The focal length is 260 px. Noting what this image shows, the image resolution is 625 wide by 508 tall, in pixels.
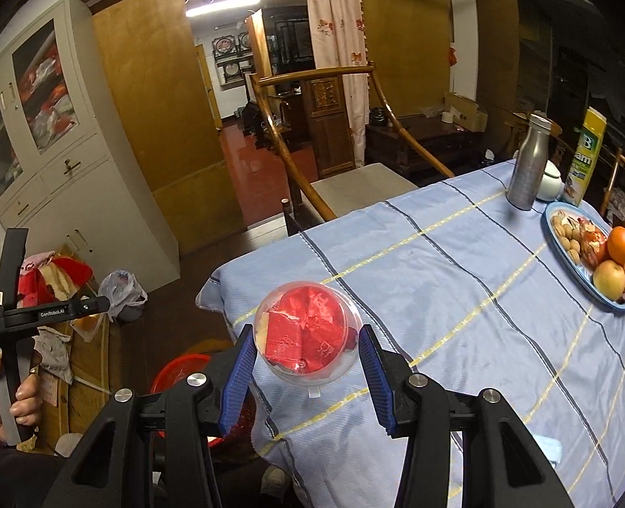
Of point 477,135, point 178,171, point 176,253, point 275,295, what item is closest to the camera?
point 275,295

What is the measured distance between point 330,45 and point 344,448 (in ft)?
6.12

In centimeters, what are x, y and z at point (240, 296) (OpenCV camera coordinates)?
(-9.6, 5.6, 33.2)

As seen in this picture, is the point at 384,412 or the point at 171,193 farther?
the point at 171,193

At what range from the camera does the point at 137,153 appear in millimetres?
1199

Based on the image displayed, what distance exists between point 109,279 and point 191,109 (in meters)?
1.09

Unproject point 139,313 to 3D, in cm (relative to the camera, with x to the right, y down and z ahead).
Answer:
(-101.5, 33.6, 123.3)

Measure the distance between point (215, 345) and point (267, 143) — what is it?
319.9 cm

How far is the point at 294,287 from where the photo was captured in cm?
13.5

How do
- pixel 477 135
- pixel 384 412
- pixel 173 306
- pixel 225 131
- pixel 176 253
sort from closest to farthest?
pixel 384 412 → pixel 173 306 → pixel 176 253 → pixel 477 135 → pixel 225 131

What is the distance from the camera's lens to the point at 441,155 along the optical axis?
1.74 metres

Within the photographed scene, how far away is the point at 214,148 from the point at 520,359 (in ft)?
5.59

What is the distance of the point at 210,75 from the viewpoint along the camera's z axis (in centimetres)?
369.1

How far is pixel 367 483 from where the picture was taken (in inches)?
6.45

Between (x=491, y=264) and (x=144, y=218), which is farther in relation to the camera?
(x=144, y=218)

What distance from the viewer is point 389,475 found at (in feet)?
0.55

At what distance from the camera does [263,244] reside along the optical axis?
1.63 m

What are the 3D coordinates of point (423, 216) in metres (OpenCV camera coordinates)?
(0.193, -0.067, 0.419)

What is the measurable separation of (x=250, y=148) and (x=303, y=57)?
1658mm

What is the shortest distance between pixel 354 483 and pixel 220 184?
173.4 centimetres

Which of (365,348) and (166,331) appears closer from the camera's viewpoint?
(365,348)

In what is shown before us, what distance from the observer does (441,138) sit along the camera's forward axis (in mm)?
1647

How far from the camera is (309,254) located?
37.7cm
